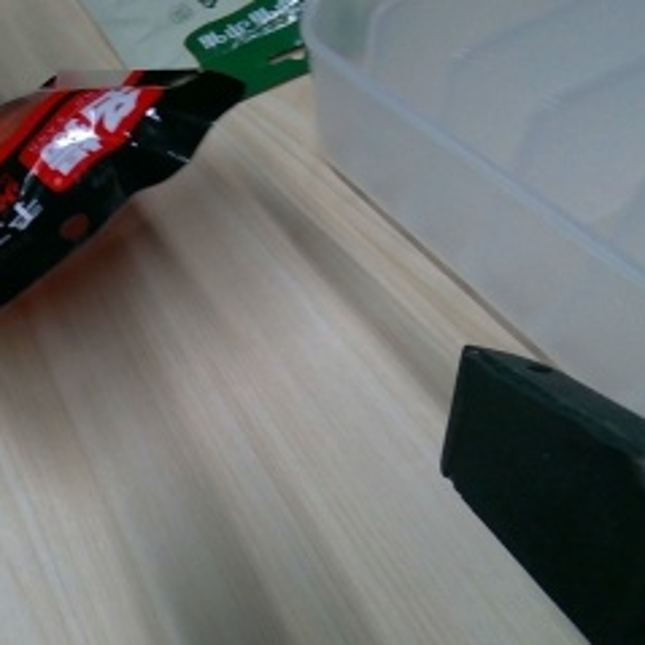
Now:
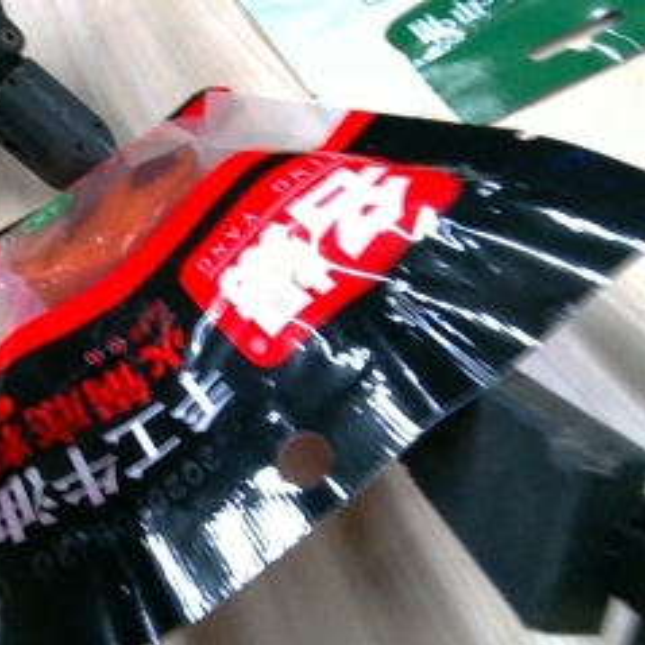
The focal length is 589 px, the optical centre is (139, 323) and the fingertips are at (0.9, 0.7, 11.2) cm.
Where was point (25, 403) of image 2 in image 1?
out of view
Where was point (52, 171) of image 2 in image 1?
out of view
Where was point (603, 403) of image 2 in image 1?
[280, 252]
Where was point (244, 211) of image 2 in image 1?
[58, 117]
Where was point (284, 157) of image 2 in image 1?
[85, 89]
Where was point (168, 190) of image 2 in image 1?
[18, 115]
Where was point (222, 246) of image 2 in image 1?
[44, 136]
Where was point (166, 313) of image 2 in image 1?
[9, 178]
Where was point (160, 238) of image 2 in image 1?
[10, 140]
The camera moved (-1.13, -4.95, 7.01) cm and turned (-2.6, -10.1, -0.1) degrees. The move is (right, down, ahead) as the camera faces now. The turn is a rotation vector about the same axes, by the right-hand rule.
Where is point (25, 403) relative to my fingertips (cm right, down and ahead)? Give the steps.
Same point in image 1: out of view, so can't triangulate
Depth by eye ≈ 9.0 cm
Right of the camera = (x - centre x) * depth / focal length = (25 - 139) * 9.0 / 589 = -1.7 cm
Down from the camera = (y - centre y) * depth / focal length = (403 - 323) * 9.0 / 589 = 1.2 cm
From the fingertips = (right, down, depth) - fingertips = (-1.7, 1.2, 9.0) - (0.9, 0.7, 11.2) = (-2.6, 0.5, -2.2) cm
Between the fingers? maybe
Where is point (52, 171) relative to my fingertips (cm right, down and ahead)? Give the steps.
Same point in image 1: out of view, so can't triangulate
Depth by eye ≈ 18.7 cm
Right of the camera = (x - centre x) * depth / focal length = (52 - 139) * 18.7 / 589 = -2.8 cm
Down from the camera = (y - centre y) * depth / focal length = (171 - 323) * 18.7 / 589 = -4.8 cm
From the fingertips = (right, down, depth) - fingertips = (-2.8, -4.8, 18.7) - (0.9, 0.7, 11.2) = (-3.7, -5.5, 7.5) cm
Between the fingers? no
